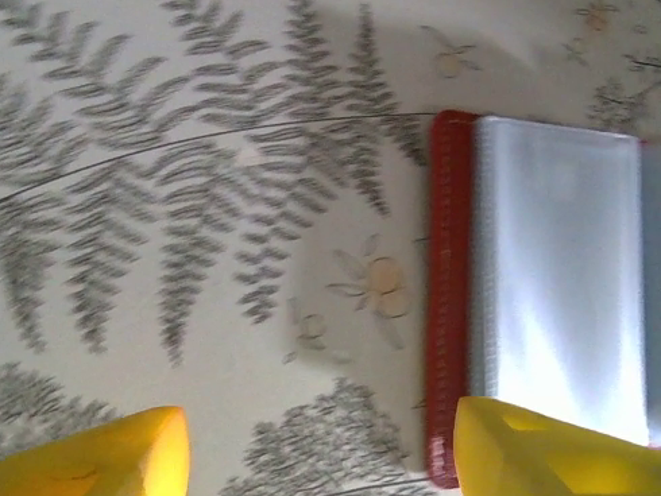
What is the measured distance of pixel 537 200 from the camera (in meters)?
0.15

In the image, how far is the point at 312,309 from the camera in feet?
0.46

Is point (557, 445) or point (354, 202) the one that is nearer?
point (557, 445)

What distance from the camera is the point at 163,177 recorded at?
0.13 metres

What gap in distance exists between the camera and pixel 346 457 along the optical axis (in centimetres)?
13.9

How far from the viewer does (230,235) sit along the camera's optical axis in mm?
133

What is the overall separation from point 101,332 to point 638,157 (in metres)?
0.17

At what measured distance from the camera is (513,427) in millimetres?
80

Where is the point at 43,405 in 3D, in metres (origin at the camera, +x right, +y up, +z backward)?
(-0.065, -0.035, -0.116)

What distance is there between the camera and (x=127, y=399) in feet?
0.40

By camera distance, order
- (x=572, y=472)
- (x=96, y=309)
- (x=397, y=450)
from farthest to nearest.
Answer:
(x=397, y=450)
(x=96, y=309)
(x=572, y=472)

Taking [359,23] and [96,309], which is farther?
[359,23]

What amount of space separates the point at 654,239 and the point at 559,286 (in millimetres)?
42

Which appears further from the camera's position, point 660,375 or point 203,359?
point 660,375

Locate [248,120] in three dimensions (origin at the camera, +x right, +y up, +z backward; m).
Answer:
(-0.021, 0.033, -0.136)

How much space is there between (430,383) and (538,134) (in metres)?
0.08

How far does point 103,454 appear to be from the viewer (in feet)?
0.24

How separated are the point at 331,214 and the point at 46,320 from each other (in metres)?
0.07

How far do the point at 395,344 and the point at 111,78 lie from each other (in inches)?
3.97

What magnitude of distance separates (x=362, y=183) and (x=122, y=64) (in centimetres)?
6.9

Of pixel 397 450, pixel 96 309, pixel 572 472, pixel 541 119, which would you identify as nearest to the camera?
pixel 572 472

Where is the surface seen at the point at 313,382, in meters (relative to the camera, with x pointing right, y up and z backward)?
(-0.005, -0.035, -0.138)

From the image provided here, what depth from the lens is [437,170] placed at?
150mm
